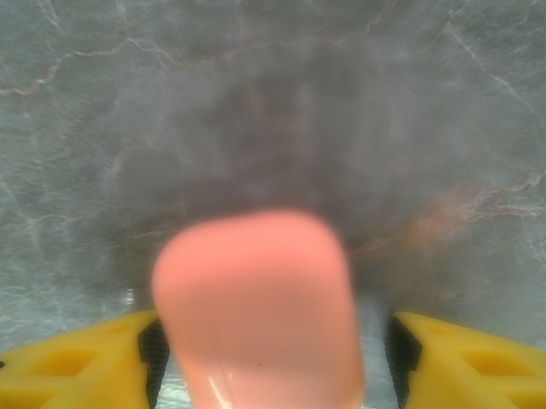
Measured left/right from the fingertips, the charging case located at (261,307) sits 0.4 centimeters to the left.
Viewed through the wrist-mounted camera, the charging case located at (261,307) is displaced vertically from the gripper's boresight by 2.0 centimeters up.
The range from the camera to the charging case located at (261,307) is 7.2 centimeters.
